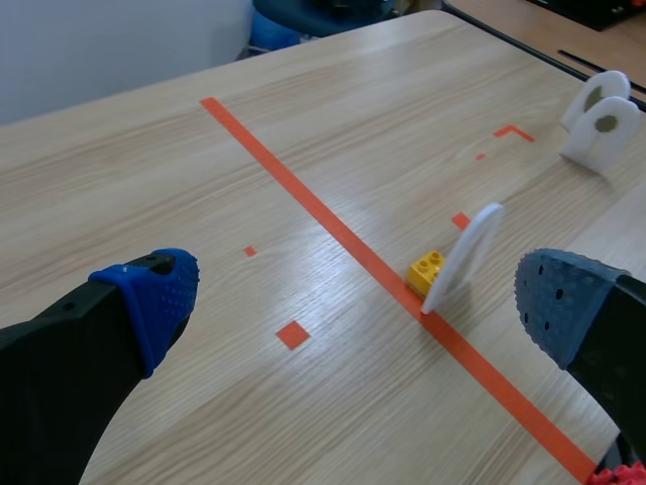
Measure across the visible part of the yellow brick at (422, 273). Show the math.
Actual size ≈ 3.9 cm
Edges: (413, 290), (434, 251)
Size in pixels = sqrt((434 - 413)^2 + (290 - 251)^2) = 44 px
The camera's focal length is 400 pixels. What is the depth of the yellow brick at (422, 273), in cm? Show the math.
Depth = focal length * actual size / size in pixels = 400 * 3.9 / 44 = 35.5 cm
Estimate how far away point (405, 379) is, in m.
0.299
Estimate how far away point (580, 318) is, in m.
0.087
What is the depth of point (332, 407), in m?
0.281
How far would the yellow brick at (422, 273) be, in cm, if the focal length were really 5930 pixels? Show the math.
Depth = focal length * actual size / size in pixels = 5930 * 3.9 / 44 = 525.6 cm
